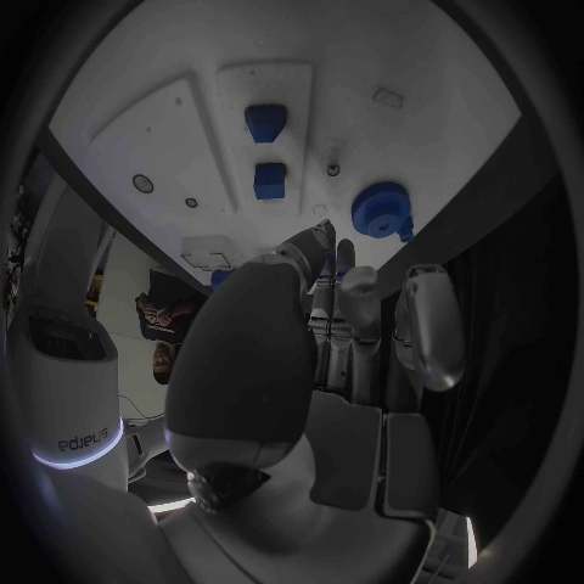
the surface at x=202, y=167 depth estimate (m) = 0.101
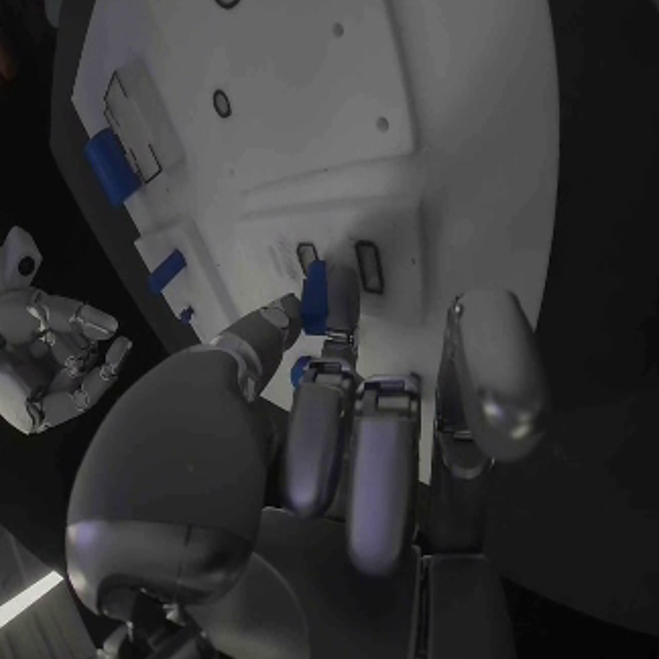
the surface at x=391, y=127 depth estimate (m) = 0.090
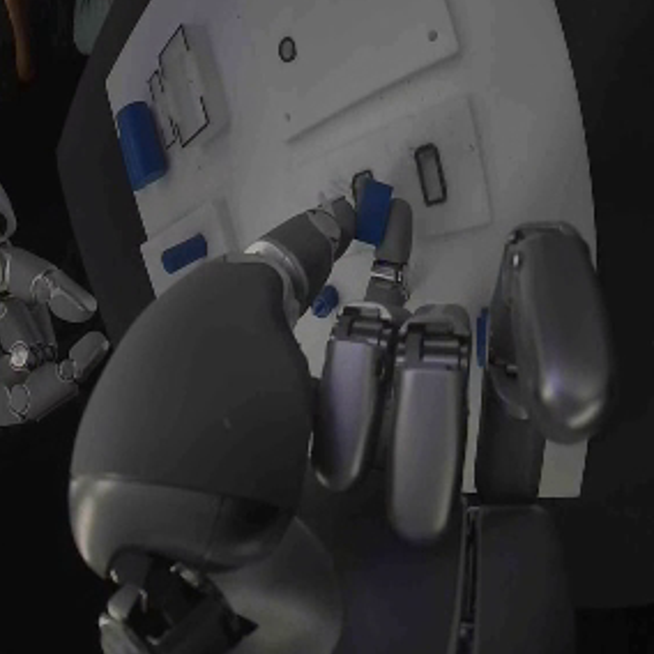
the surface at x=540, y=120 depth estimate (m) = 0.112
